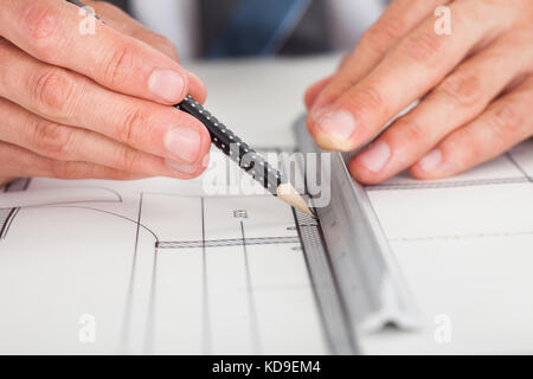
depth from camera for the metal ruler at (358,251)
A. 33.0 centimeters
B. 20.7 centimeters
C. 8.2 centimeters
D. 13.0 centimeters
A

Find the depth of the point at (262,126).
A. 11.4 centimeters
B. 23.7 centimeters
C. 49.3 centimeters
C

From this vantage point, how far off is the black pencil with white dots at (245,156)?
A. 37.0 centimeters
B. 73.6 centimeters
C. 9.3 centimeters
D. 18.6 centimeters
A

